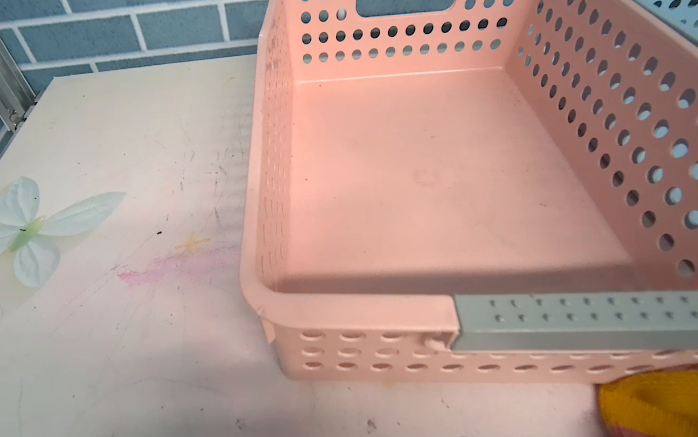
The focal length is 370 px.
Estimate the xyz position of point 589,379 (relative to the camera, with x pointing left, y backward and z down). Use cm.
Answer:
(-10.3, -17.9, 6.6)

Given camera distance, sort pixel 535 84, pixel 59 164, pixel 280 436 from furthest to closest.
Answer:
pixel 535 84 > pixel 59 164 > pixel 280 436

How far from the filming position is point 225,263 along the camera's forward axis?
214 mm

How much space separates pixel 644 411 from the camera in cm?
17.1

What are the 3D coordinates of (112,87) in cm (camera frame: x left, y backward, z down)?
(23.8, -33.6, -12.4)

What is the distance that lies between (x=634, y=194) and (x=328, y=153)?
0.181m

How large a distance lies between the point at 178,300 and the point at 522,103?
0.298m

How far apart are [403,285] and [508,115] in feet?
0.585

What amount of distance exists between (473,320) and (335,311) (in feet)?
0.127

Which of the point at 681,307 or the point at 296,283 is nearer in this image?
the point at 681,307

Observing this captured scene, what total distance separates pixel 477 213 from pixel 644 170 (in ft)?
0.266

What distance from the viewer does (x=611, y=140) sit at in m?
0.248

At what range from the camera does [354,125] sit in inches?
11.86

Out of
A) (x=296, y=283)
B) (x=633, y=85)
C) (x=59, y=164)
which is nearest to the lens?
(x=296, y=283)

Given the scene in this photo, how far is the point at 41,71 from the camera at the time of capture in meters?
0.358

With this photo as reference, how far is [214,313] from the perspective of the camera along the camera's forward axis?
19.3cm

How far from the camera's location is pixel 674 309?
0.388 feet

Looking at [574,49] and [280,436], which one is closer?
[280,436]

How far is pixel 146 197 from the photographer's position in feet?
0.806

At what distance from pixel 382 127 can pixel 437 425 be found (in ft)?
0.664

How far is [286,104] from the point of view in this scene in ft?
0.908

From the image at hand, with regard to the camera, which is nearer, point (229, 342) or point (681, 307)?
point (681, 307)

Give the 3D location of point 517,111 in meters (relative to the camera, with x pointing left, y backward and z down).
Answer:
(-0.128, -0.320, -0.077)
